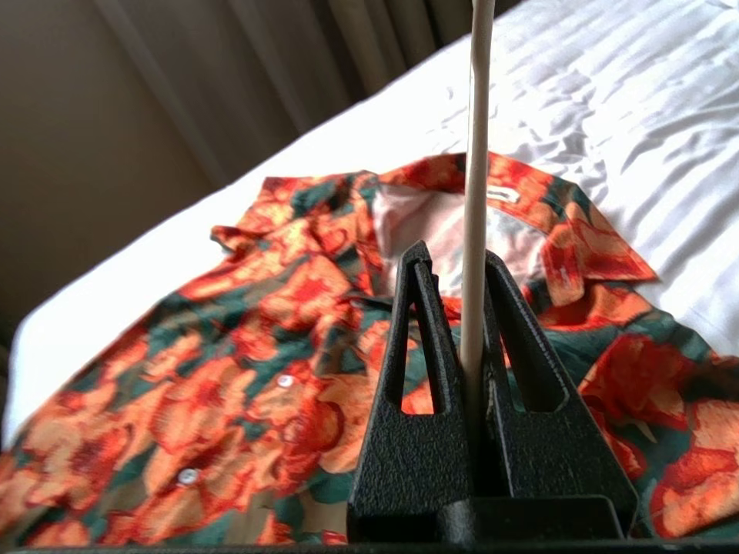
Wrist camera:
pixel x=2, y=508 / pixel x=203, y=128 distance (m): 1.14
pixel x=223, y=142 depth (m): 1.49
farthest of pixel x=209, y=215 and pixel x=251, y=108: pixel x=251, y=108
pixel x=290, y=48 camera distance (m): 1.46
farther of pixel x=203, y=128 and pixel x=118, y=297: pixel x=203, y=128
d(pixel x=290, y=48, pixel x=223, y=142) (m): 0.33
